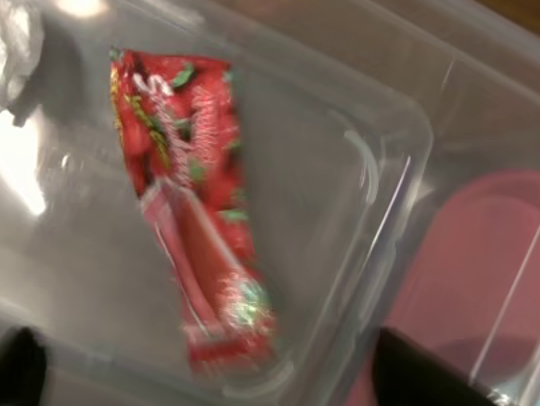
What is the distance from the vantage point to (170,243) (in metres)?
0.195

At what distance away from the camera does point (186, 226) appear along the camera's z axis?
193 millimetres

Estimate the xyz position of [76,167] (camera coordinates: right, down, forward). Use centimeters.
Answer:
(-9.4, -1.7, 19.9)

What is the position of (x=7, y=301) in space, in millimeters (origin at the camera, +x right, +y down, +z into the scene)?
(-128, 48, 195)

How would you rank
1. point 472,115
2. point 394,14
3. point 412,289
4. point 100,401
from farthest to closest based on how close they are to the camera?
1. point 412,289
2. point 100,401
3. point 472,115
4. point 394,14

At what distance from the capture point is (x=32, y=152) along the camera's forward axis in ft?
0.637

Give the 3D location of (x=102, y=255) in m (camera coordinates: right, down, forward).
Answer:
(-0.083, 0.026, 0.204)

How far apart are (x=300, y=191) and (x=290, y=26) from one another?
3.17 inches

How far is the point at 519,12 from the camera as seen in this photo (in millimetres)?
252

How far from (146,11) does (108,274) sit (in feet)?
0.424

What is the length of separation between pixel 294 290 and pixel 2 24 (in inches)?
7.00

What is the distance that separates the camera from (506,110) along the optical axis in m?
0.163

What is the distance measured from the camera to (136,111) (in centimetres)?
19.5

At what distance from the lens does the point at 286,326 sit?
22.7 cm

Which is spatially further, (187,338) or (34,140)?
(187,338)

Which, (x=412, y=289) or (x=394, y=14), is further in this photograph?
(x=412, y=289)

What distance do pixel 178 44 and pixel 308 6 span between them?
0.078 meters

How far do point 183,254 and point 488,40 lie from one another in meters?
0.137

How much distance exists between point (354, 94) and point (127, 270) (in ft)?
0.465

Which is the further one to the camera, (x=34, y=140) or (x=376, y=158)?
(x=376, y=158)

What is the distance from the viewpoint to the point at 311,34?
0.592ft

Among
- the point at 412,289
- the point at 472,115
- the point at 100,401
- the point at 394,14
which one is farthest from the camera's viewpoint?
the point at 412,289

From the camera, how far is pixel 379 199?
0.232 m
